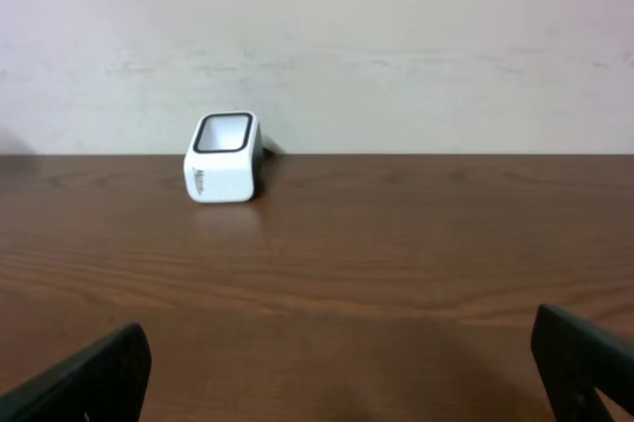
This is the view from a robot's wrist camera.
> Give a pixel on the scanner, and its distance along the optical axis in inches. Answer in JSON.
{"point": [224, 157], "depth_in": 19}
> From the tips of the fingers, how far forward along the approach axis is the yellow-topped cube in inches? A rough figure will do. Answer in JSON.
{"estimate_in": null}
